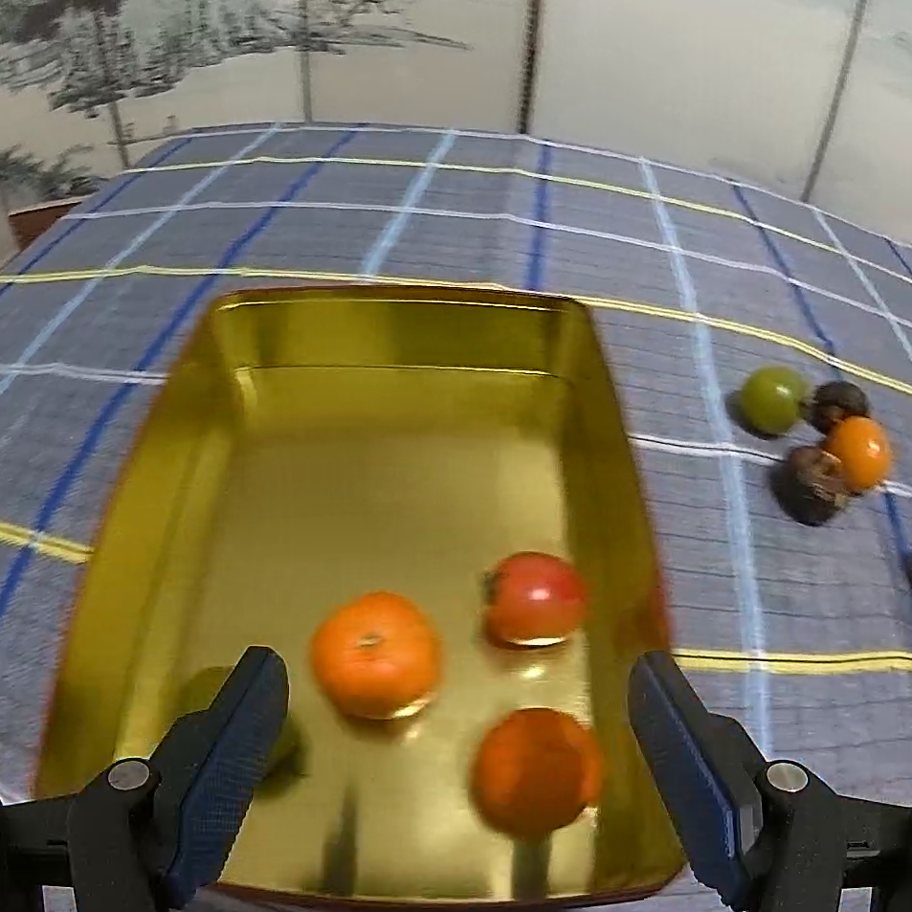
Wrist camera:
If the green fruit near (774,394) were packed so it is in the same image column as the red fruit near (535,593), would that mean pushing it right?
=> no
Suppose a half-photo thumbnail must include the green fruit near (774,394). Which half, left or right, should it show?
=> right
